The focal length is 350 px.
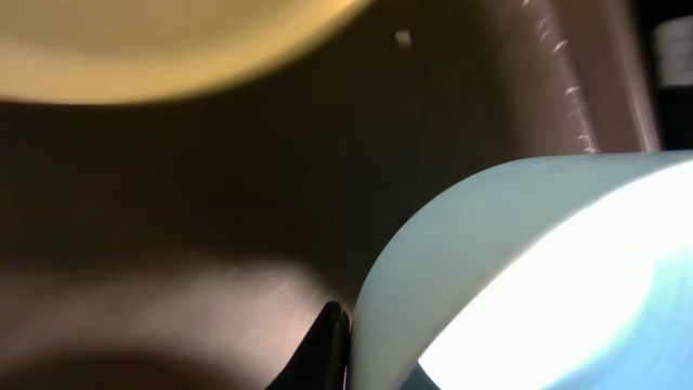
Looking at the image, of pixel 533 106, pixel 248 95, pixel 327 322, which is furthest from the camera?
pixel 533 106

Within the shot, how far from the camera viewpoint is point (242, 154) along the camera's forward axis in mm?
110

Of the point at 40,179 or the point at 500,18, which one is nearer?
the point at 40,179

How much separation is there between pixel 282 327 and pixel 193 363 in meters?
0.032

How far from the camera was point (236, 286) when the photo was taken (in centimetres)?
11.8

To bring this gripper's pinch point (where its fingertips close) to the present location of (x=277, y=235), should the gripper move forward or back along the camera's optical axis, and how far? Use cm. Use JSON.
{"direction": "forward", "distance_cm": 2.3}

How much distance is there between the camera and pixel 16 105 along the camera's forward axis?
93mm

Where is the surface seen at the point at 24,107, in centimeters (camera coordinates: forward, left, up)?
(9.3, 8.7, 2.4)

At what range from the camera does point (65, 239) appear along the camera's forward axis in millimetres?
102

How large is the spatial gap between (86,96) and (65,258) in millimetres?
48

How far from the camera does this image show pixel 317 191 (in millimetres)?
119

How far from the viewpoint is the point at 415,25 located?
0.380ft

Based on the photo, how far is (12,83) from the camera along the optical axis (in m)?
0.090

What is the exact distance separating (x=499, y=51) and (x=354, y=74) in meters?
0.055

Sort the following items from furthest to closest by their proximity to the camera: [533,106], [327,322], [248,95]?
[533,106] → [248,95] → [327,322]

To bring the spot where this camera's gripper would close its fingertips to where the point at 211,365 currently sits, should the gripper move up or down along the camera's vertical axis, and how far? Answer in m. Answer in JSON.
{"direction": "down", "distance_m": 0.026}

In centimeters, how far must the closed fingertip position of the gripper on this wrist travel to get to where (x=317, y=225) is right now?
3.6

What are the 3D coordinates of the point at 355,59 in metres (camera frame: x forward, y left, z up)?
(0.113, -0.002, 0.044)

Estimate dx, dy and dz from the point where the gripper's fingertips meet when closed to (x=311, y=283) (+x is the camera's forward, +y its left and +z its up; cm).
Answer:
(3.0, 1.3, 0.3)

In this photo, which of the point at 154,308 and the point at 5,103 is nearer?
the point at 5,103

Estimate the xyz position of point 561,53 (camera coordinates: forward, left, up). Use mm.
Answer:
(132, -80, 54)

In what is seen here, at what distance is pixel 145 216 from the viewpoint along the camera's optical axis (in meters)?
0.107

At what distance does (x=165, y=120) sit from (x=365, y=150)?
6.2cm

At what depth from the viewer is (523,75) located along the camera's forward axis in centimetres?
12.9

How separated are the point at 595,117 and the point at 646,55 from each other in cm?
2.5
